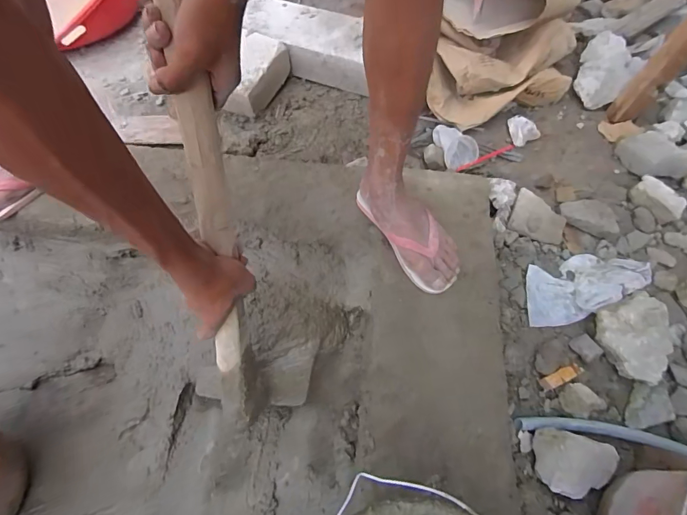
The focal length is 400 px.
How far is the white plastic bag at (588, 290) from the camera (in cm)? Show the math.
Opposite edges: (526, 300), (652, 272)
Actual size ≈ 23.1 cm
Apparent size = √((652 − 526)² + (300 − 272)²) = 129 px
Distance = focal length × actual size / apparent size = 400 × 23.1 / 129 = 71.6 cm
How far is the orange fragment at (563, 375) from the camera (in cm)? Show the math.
Opposite edges: (542, 387), (580, 367)
Actual size ≈ 6.7 cm
Apparent size = √((580 − 542)² + (387 − 367)²) = 43 px
Distance = focal length × actual size / apparent size = 400 × 6.7 / 43 = 62.3 cm
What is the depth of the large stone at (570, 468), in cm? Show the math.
Opposite edges: (534, 462), (619, 462)
Actual size ≈ 11.5 cm
Apparent size = 619 − 534 = 85 px
Distance = focal length × actual size / apparent size = 400 × 11.5 / 85 = 54.1 cm
